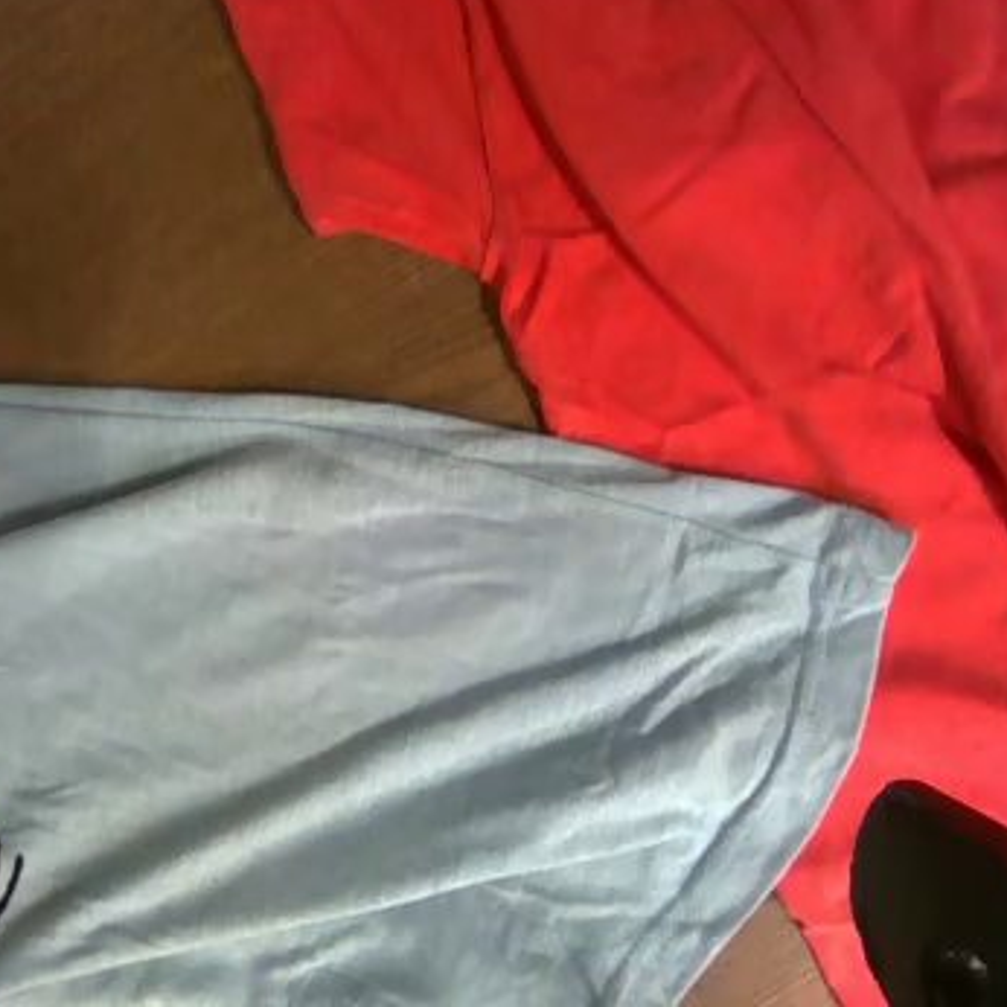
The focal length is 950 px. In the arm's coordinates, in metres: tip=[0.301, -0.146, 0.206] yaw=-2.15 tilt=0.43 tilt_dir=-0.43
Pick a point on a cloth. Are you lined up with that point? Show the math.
Cloth: pixel (903, 216)
Where the gripper would land: (466, 585)
Error right in the image: about 0.132 m
Error up in the image: about 0.115 m
Image right, in the arm's axes = (cos(yaw), sin(yaw)) = (cos(-2.15), sin(-2.15)) = (-0.547, -0.837)
Image up, in the arm's axes = (-sin(yaw), cos(yaw)) = (0.837, -0.547)
Move = error right * image right + error up * image up = 0.132 * (-0.547, -0.837) + 0.115 * (0.837, -0.547) = (0.024, -0.173) m
Target = tip + move = (0.301, -0.146) + (0.024, -0.173) = (0.325, -0.319) m
Distance to move = sqrt(0.024^2 + (-0.173)^2) = 0.175 m
Lined up (within 0.02 m)? 0.175 >= 0.02, so no
